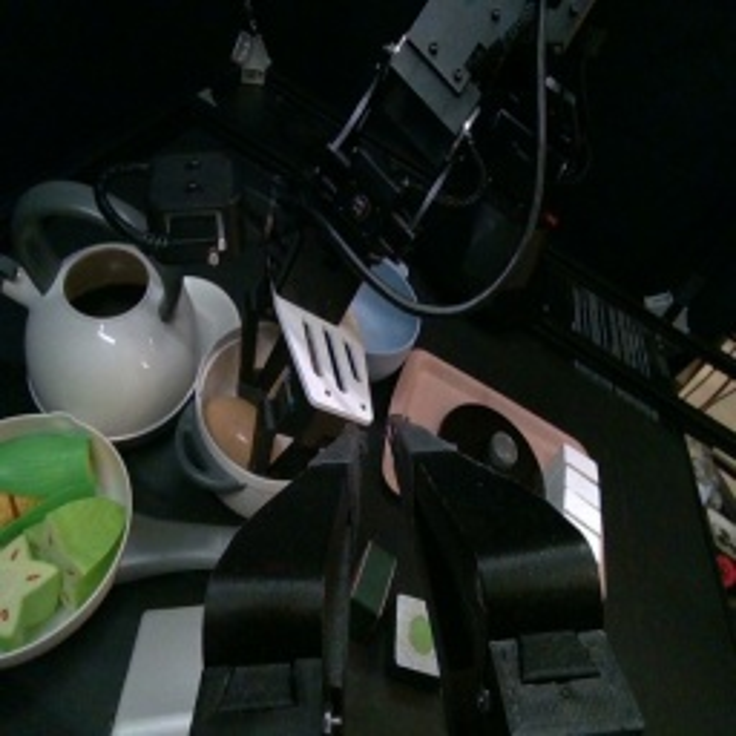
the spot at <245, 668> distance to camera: 6.9 cm
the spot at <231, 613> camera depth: 7.0 cm
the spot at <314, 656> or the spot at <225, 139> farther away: the spot at <225, 139>
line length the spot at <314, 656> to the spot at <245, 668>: 1.1 cm
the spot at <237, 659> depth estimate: 6.9 cm
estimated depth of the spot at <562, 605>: 7.1 cm
